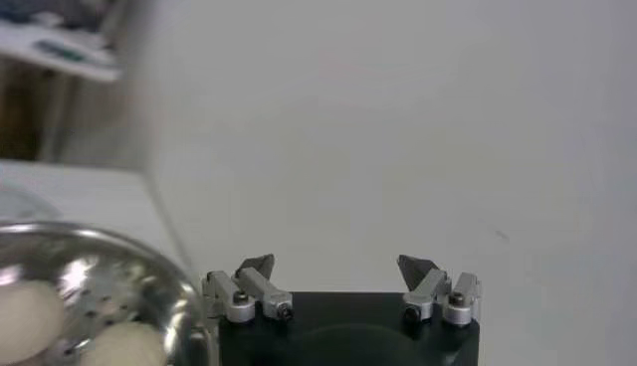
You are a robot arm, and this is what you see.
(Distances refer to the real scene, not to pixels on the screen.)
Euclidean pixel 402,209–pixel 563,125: 179 mm
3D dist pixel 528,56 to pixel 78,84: 1511 mm
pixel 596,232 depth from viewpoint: 282 mm
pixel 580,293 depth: 287 mm
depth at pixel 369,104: 430 mm
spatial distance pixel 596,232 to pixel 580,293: 57 mm
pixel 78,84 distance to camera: 1258 mm
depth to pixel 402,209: 394 mm
